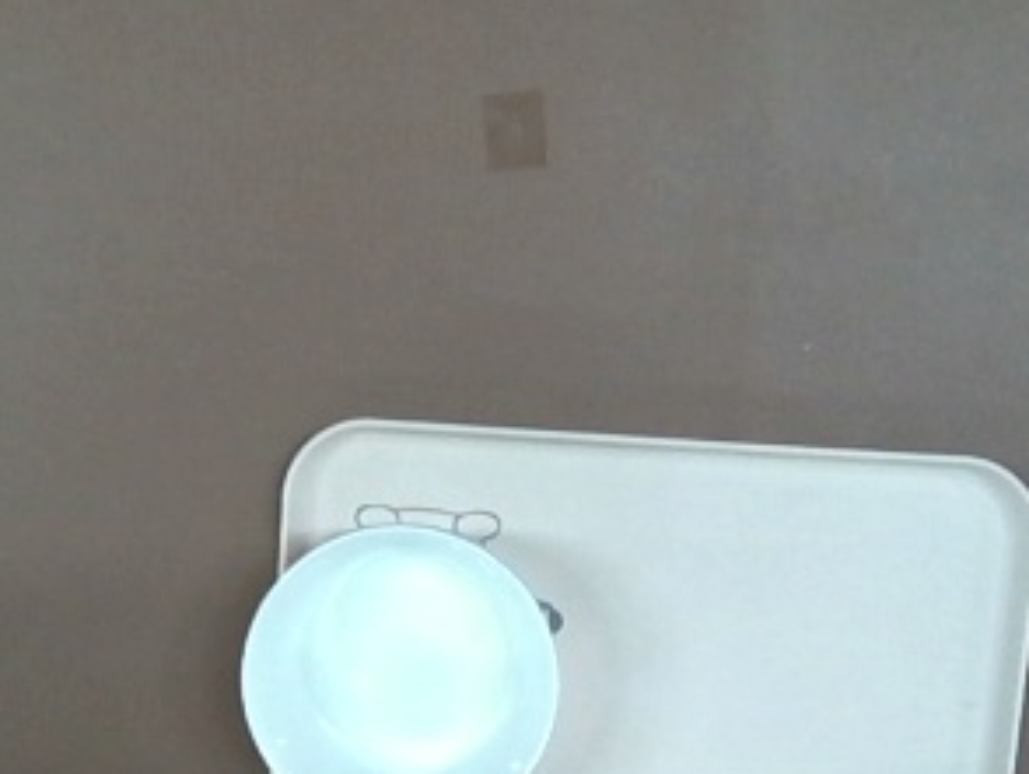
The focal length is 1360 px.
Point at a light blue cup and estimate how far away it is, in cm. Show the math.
Position in the image: (397, 649)
Endpoints: (243, 681), (558, 681)
Size in pixels = 558 - 243 = 315 px
Real size ≈ 12.1 cm
Distance from the camera = focal length × real size / size in pixels = 1360 × 12.1 / 315 = 52.2 cm
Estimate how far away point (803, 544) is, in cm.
55.2
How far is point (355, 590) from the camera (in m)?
0.540
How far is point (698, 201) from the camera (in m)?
0.537
